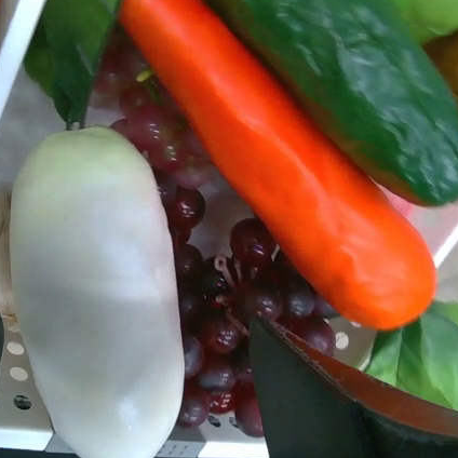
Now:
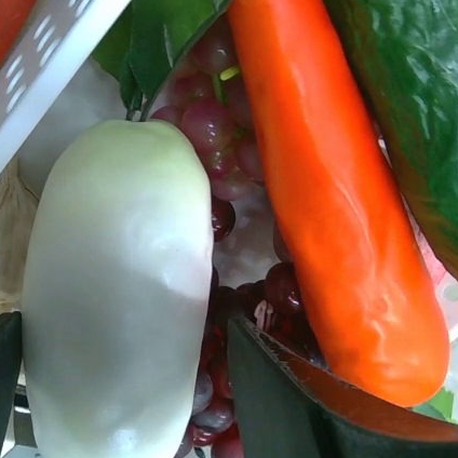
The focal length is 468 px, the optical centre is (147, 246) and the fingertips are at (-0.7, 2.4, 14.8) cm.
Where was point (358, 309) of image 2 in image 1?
[324, 238]
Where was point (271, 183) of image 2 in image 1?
[211, 153]
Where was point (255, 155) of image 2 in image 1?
[195, 137]
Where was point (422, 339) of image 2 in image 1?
[393, 251]
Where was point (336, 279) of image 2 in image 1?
[295, 218]
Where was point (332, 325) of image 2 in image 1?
[310, 260]
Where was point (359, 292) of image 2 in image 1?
[318, 223]
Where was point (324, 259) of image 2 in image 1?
[278, 204]
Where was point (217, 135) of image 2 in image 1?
[162, 132]
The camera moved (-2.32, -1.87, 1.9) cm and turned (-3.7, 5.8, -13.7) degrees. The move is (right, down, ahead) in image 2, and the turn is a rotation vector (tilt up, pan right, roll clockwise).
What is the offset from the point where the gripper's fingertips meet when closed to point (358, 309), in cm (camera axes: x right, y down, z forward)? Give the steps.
Same point in image 1: (324, 238)
Lens distortion: small
With the camera's turn undone = (324, 238) rotated by (3.7, -5.8, 13.7) degrees = (273, 244)
Disparity in x = 273 - 358 = -85 px
Pixels from centre = 273 - 147 = 126 px
Depth = (focal length * move right - pixels from centre * move ahead) / disparity = (468 * (-2.32) - 126 * 1.9) / (-85) = (-1085.76 - 239.4) / (-85) = -1325.16 / (-85) = 15.6 cm
Right of the camera = (x - centre x) * depth / focal length = (358 - 147) * 15.6 / 468 = 7.0 cm
Down from the camera = (y - centre y) * depth / focal length = (309 - 246) * 15.6 / 468 = 2.1 cm
From the fingertips = (right, down, depth) - fingertips = (7.0, 2.1, 15.6) - (-0.7, 2.4, 14.8) = (7.7, -0.3, 0.8) cm
Between the fingers? no
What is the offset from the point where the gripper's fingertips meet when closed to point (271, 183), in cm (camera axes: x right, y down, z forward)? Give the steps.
Same point in image 1: (211, 153)
Lens distortion: small
With the camera's turn undone = (211, 153) rotated by (3.7, -5.8, 13.7) degrees = (188, 135)
Disparity in x = 188 - 271 = -83 px
Pixels from centre = 188 - 147 = 41 px
Depth = (focal length * move right - pixels from centre * move ahead) / disparity = (468 * (-2.32) - 41 * 1.9) / (-83) = (-1085.76 - 77.9) / (-83) = -1163.66 / (-83) = 14.0 cm
Right of the camera = (x - centre x) * depth / focal length = (271 - 147) * 14.0 / 468 = 3.7 cm
Down from the camera = (y - centre y) * depth / focal length = (183 - 246) * 14.0 / 468 = -1.9 cm
From the fingertips = (right, down, depth) - fingertips = (3.7, -1.9, 14.0) - (-0.7, 2.4, 14.8) = (4.4, -4.3, -0.8) cm
Between the fingers? no
